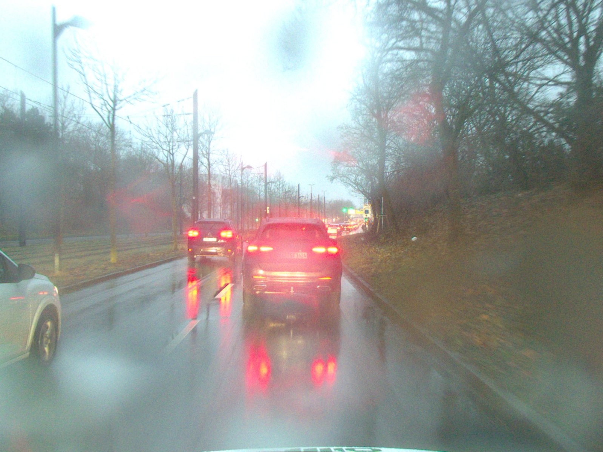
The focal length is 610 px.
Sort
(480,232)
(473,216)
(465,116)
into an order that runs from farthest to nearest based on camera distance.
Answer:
(473,216) > (465,116) > (480,232)

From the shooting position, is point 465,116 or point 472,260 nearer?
point 472,260

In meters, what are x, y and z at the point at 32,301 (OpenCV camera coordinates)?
(-2.57, 0.68, 5.81)

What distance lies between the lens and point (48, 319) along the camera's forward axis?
18.5 feet

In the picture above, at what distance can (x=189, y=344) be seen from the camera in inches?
309

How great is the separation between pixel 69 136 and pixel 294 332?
33662 mm

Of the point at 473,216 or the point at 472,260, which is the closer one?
the point at 472,260

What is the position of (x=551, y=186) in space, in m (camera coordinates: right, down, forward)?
(6.81, -1.02, 16.54)

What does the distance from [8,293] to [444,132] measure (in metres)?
12.7

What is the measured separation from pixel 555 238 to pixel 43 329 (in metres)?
8.73

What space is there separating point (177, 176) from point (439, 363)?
2443cm

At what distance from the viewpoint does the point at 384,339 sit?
10.4 m

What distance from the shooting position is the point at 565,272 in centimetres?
881

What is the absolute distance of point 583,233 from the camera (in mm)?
10190

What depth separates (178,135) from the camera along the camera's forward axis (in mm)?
29476

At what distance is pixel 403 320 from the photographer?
9.71 metres

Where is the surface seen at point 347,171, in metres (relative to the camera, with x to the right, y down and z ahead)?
(0.79, -0.90, 10.49)

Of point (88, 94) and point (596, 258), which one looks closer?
point (596, 258)

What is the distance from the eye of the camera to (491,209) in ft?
58.8

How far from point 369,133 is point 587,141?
15007 millimetres

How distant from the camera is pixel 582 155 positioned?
42.7 feet

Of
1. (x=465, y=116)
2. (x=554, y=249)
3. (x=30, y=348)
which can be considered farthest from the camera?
(x=465, y=116)

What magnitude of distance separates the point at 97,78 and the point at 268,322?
1154 centimetres
